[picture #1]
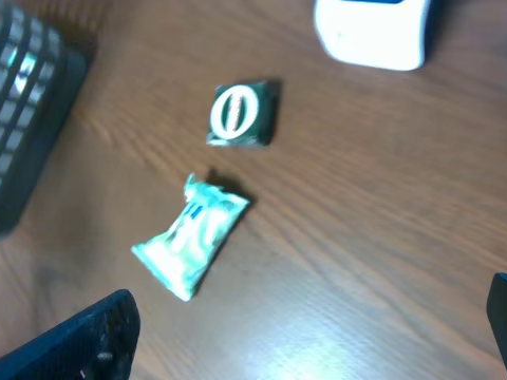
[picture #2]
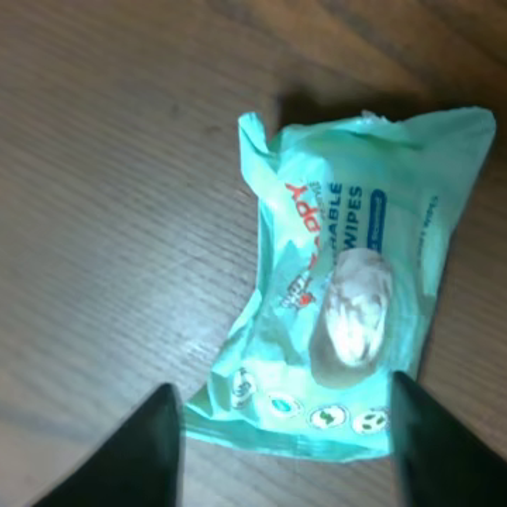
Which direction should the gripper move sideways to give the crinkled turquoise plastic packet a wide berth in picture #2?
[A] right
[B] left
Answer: B
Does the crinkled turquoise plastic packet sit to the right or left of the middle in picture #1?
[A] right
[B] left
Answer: B
